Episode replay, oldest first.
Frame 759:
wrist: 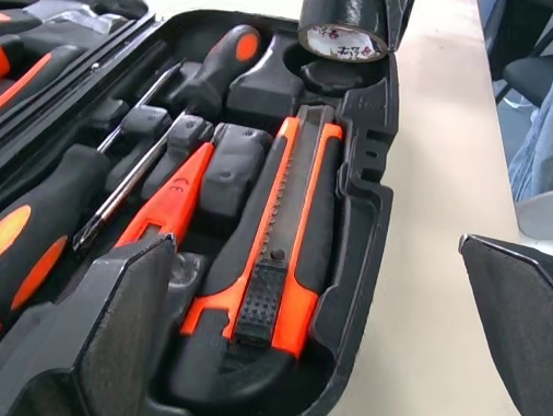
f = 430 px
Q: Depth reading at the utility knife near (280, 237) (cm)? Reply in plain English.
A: From where the picture was taken, the utility knife near (280, 237) is about 15.3 centimeters away.
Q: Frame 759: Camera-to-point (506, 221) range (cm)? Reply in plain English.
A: The distance between the lens and point (506, 221) is 19.5 centimeters.
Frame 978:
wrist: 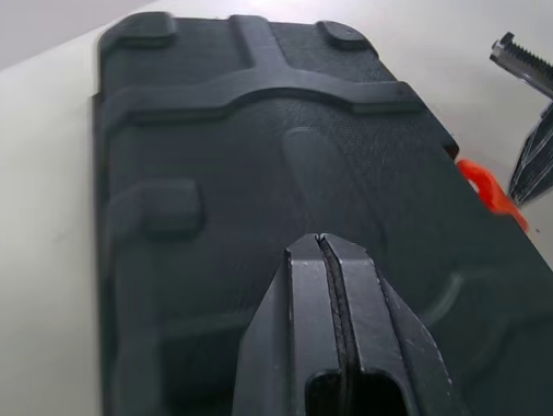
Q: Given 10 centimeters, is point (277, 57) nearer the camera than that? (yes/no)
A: no
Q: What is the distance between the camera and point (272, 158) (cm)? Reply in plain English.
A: Measured from the camera, point (272, 158) is 15.1 centimeters away.
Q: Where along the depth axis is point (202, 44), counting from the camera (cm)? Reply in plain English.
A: The range from the camera to point (202, 44) is 20.3 centimeters.
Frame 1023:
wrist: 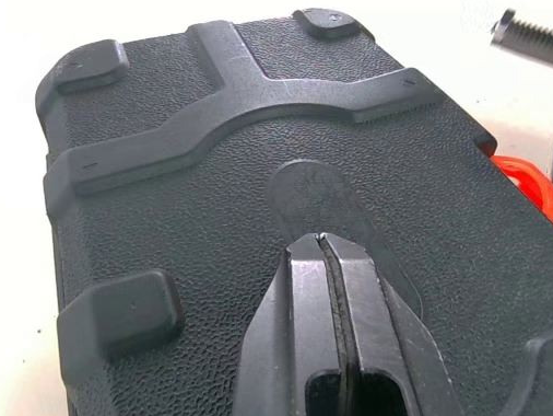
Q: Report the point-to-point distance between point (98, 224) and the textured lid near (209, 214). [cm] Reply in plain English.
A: In the real scene, point (98, 224) and the textured lid near (209, 214) are separated by 3.1 centimeters, point to point.
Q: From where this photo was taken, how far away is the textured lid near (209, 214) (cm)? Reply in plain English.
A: The camera sees the textured lid near (209, 214) at a depth of 12.6 centimeters.
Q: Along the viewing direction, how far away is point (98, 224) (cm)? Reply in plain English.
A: In this image, the depth of point (98, 224) is roughly 12.3 centimeters.
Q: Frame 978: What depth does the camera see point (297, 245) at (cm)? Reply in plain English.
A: The camera is separated from point (297, 245) by 8.5 centimeters.
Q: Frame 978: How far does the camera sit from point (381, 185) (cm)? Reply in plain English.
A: From the lens, point (381, 185) is about 14.7 centimeters away.
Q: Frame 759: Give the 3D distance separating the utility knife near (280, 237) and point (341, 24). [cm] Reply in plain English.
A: The real-world distance between the utility knife near (280, 237) and point (341, 24) is approximately 12.3 centimeters.
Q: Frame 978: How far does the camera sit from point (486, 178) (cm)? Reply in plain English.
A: The distance from the camera to point (486, 178) is 17.8 centimeters.
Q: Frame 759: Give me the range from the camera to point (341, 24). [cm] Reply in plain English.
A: In camera coordinates, point (341, 24) has a depth of 21.7 centimeters.
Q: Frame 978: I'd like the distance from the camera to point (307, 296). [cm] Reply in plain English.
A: Relative to the camera, point (307, 296) sits at a depth of 6.8 centimeters.
